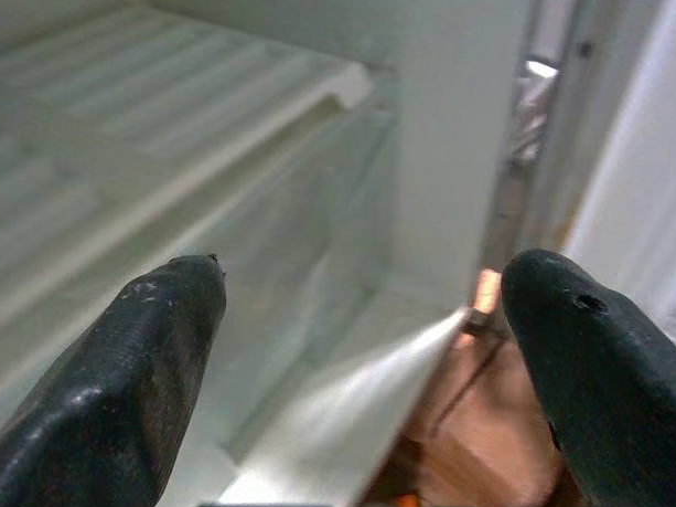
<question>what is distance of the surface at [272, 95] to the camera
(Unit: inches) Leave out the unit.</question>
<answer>8.9</answer>
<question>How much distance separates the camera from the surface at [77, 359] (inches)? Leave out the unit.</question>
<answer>2.4</answer>
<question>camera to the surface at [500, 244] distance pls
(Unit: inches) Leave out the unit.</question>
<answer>13.9</answer>
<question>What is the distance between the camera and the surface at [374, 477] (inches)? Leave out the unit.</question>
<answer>13.2</answer>
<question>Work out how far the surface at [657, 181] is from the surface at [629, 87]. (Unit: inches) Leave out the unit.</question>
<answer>2.0</answer>
